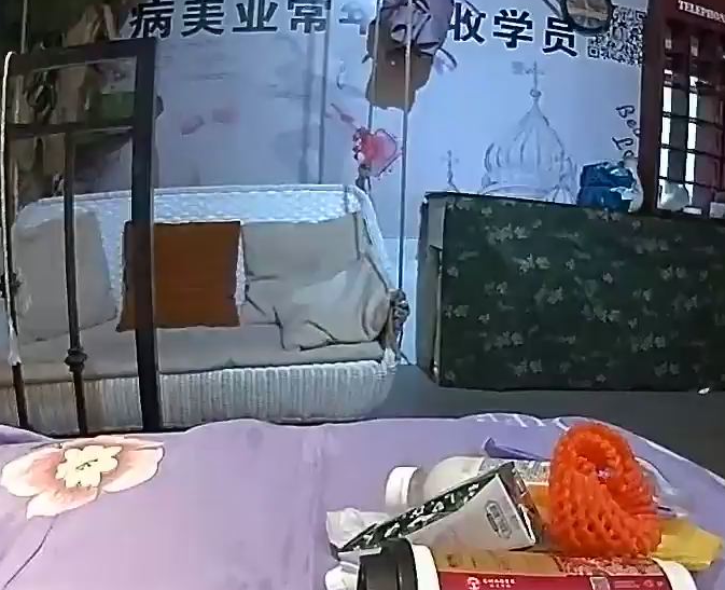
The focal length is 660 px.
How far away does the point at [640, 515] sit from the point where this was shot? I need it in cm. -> Looking through the camera, the point at [640, 515] is about 35 centimetres away.
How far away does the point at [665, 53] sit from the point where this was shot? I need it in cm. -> Looking through the camera, the point at [665, 53] is about 280 centimetres away.
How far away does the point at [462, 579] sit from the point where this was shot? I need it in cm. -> Looking through the camera, the point at [462, 579] is about 29 centimetres away.
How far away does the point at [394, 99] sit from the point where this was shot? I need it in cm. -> Looking through the camera, the point at [394, 99] is about 284 centimetres away.
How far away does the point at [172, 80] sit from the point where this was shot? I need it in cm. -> Looking through the camera, the point at [172, 80] is about 275 centimetres away.
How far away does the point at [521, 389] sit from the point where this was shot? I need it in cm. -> Looking through the camera, the point at [521, 389] is about 256 centimetres away.
